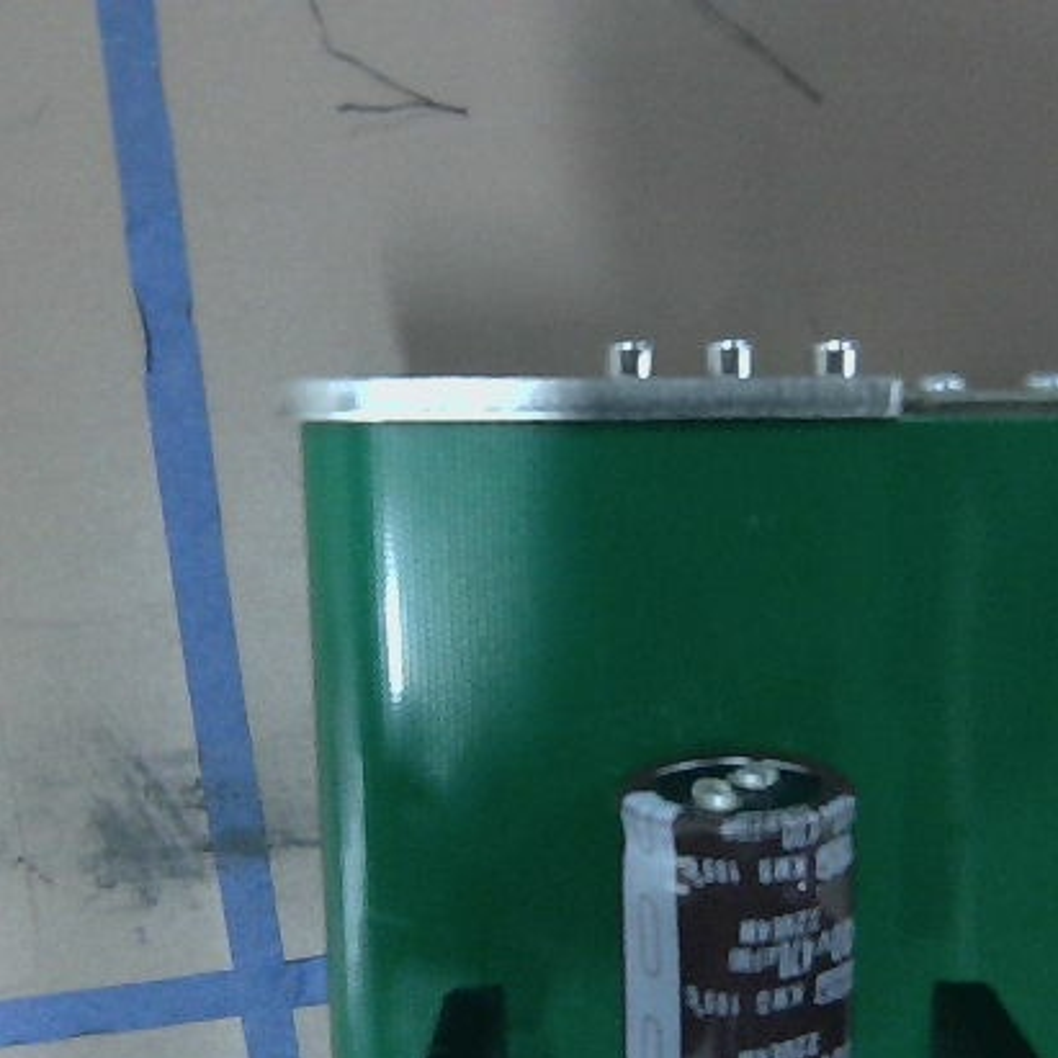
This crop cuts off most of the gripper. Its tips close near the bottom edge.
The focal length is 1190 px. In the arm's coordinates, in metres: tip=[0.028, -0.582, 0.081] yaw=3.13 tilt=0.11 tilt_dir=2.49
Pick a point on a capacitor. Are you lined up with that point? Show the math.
Capacitor: pixel (737, 868)
Spot straight below the gripper: (714, 1049)
Gap right in the image ≈ 0.000 m
Gap up in the image ≈ 0.033 m
Image right, in the arm's axes = (cos(yaw), sin(yaw)) = (cos(3.13), sin(3.13)) = (-1.000, 0.012)
Image up, in the arm's axes = (-sin(yaw), cos(yaw)) = (-0.012, -1.000)
Move = gap right × image right + gap up × image up = 0.000 × (-1.000, 0.012) + 0.033 × (-0.012, -1.000) = (0.000, -0.033) m
Goal = tip + move = (0.028, -0.582) + (0.000, -0.033) = (0.028, -0.615) m
Distance to move = √(0.000² + (-0.033)²) = 0.033 m
Lined up (within 0.02 m)? 0.033 ≥ 0.02, so no
